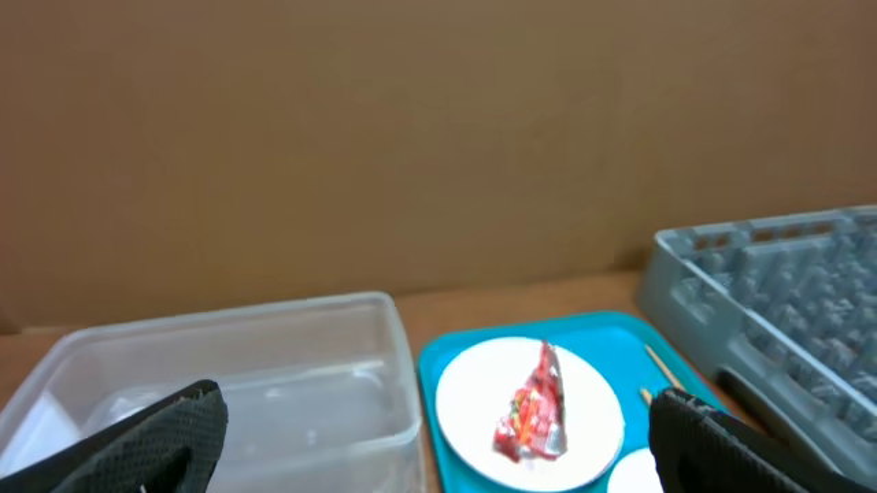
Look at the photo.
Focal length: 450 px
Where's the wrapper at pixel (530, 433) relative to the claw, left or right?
right
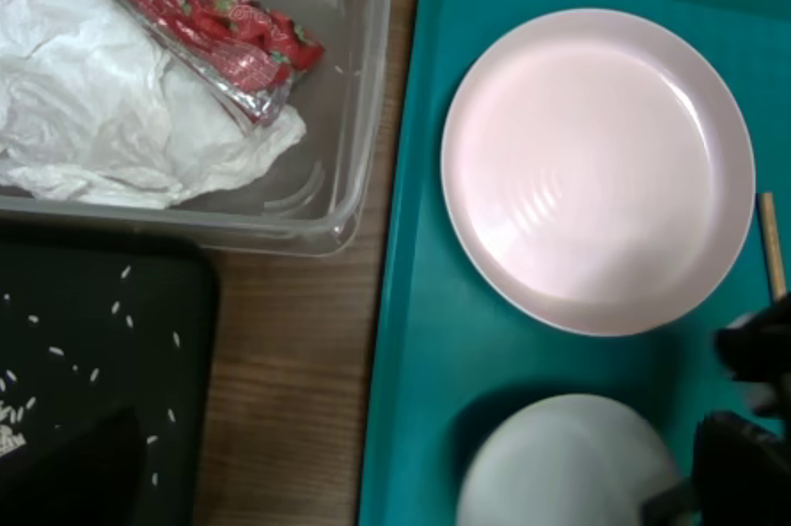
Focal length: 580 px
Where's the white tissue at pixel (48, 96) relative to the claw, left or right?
left
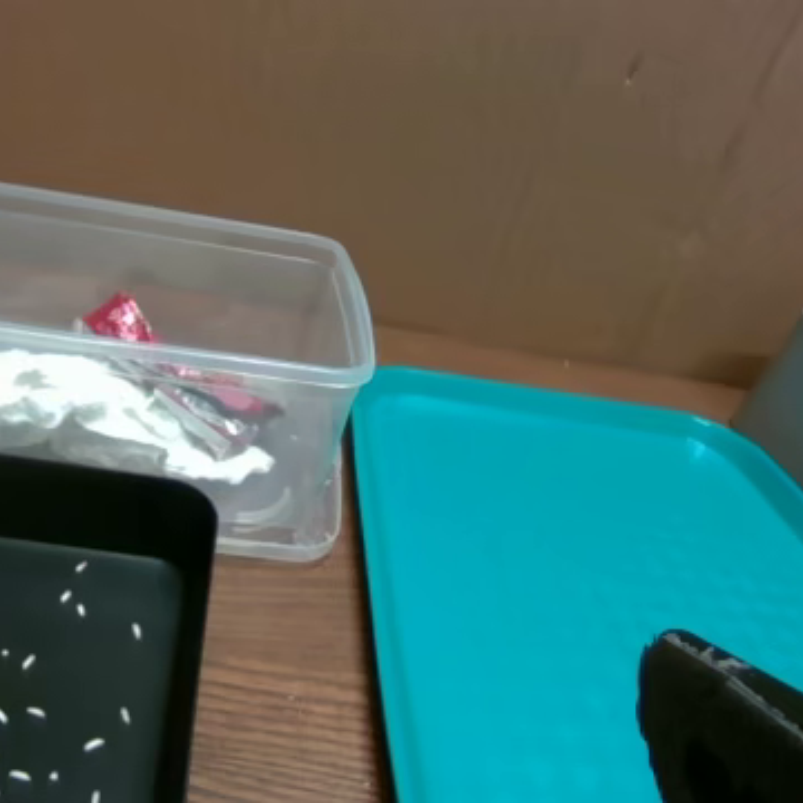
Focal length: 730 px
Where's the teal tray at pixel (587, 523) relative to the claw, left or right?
right
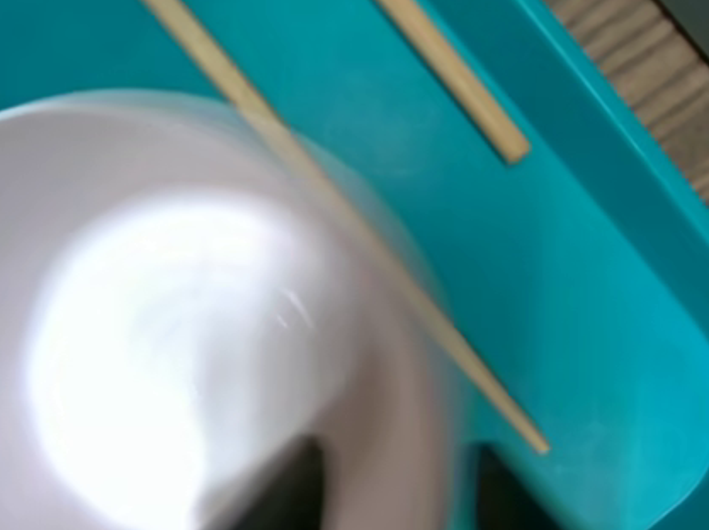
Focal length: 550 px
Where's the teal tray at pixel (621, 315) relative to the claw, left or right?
right
